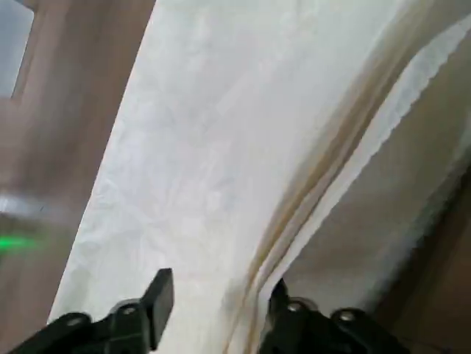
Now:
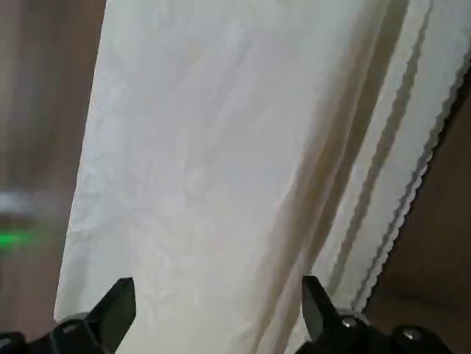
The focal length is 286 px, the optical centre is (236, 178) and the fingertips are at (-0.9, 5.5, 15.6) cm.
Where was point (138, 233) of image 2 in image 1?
[149, 248]
